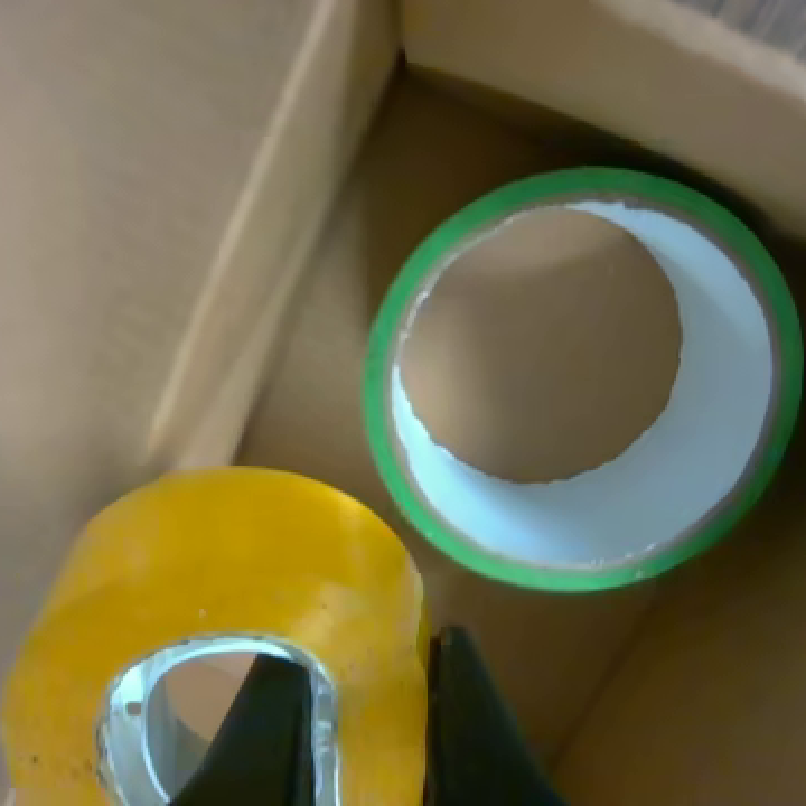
### Give your best guess for how wide the bright green tape roll near <594, 529> is.
about 0.089 m

### Give me the range from the camera to the yellow tape roll near <236, 551>.
about 0.082 m

